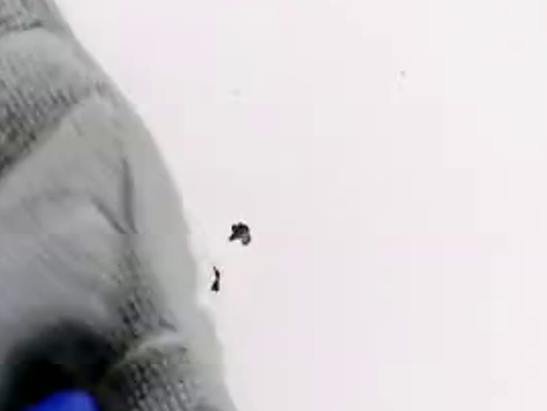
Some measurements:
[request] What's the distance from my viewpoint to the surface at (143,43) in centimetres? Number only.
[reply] 15.7
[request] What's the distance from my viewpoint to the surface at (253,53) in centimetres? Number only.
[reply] 14.9
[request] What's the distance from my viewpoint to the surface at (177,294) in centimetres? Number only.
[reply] 14.2
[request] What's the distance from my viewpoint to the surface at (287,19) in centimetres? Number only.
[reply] 14.8
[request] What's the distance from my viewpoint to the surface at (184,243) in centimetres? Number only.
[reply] 14.5
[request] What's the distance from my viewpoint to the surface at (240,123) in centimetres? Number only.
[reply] 14.7
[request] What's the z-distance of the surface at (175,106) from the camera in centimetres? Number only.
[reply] 15.1
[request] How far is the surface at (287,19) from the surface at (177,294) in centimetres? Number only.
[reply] 4.6
